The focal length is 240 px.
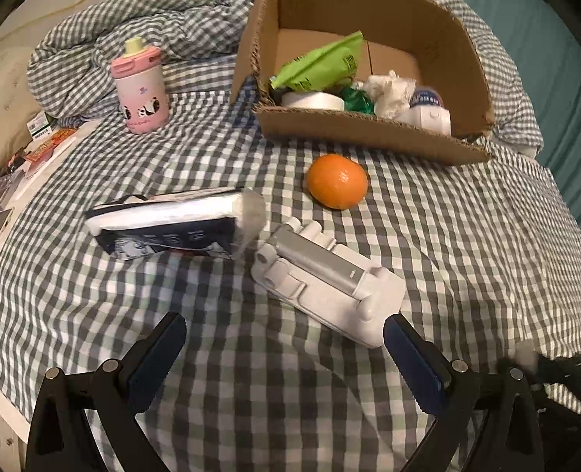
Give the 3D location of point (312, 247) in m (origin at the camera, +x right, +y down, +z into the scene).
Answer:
(0.015, 0.008, 0.165)

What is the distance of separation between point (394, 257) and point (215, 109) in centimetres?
33.7

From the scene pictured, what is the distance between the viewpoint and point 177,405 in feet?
0.339

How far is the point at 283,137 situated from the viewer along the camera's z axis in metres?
0.272

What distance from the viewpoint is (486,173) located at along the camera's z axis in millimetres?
292

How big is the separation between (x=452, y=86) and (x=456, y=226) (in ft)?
0.745

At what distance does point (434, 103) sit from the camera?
241 millimetres

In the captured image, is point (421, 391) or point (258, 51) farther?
point (258, 51)

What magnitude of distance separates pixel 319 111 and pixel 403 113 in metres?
0.116

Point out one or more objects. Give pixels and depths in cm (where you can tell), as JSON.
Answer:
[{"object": "orange", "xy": [337, 181], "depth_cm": 19.2}, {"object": "pink panda bottle", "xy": [140, 92], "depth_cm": 25.8}, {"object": "white plastic stand", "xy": [326, 287], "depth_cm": 15.5}, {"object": "cardboard box", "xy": [371, 131], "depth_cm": 23.0}, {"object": "tissue pack", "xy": [172, 225], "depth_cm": 12.9}, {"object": "teal curtain", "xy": [578, 96]}]

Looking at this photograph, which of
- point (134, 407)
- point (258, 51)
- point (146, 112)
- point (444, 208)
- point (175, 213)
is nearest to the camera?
point (134, 407)

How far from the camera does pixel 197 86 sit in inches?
13.72

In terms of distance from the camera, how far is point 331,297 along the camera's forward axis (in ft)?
0.496

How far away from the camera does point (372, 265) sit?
17.6 centimetres

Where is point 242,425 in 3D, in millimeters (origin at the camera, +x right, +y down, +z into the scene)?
(-26, 103, 100)

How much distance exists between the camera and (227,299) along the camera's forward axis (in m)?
0.157

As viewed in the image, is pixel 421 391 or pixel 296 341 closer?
pixel 421 391

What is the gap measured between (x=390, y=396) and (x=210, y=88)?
0.482 metres
